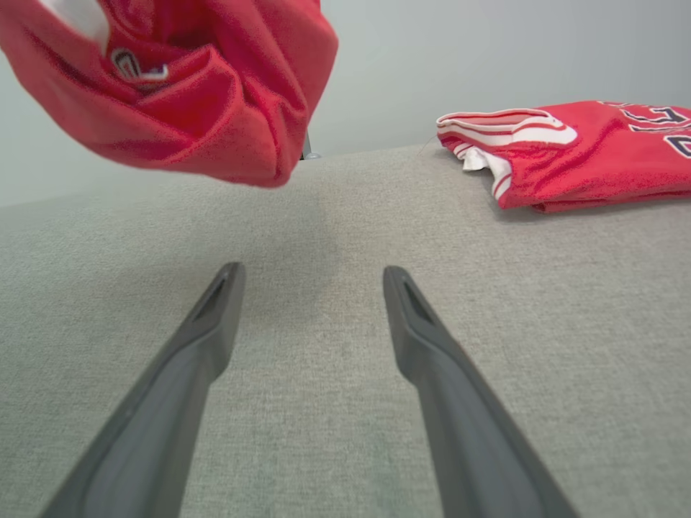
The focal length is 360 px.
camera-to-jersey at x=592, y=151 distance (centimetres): 25.8
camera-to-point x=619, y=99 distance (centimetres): 60.8
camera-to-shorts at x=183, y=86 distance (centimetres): 10.7
